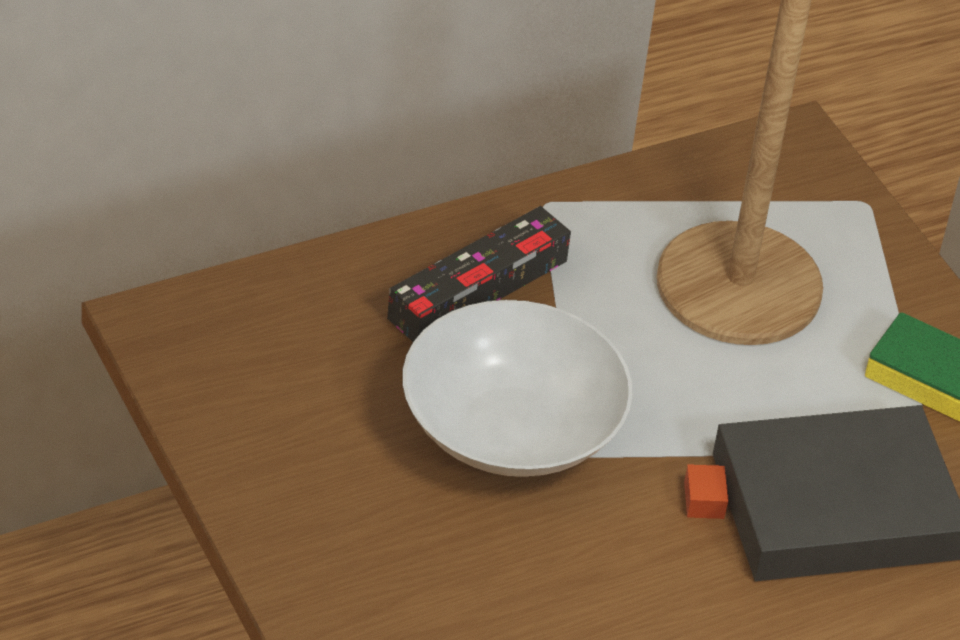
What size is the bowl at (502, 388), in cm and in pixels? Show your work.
Real size: about 18.6 cm
Endpoints: (404, 388), (631, 388)
Size in the image = 631 - 404 = 227 px
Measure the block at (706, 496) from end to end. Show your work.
Real size: about 4.3 cm
Endpoints: (706, 465), (706, 517)
Size in the image = 517 - 465 = 52 px
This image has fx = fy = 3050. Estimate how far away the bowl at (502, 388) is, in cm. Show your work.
Depth = focal length * real size / size in the image = 3050 * 18.6 / 227 = 249.9 cm
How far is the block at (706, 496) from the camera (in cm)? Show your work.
Depth = focal length * real size / size in the image = 3050 * 4.3 / 52 = 252.2 cm
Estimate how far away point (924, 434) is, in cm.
250.0
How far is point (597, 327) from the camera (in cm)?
261.0
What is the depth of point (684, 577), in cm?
242.4
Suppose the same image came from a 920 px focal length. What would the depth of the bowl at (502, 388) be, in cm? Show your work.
Depth = focal length * real size / size in the image = 920 * 18.6 / 227 = 75.4 cm
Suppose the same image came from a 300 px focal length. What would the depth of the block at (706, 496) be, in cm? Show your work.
Depth = focal length * real size / size in the image = 300 * 4.3 / 52 = 24.8 cm
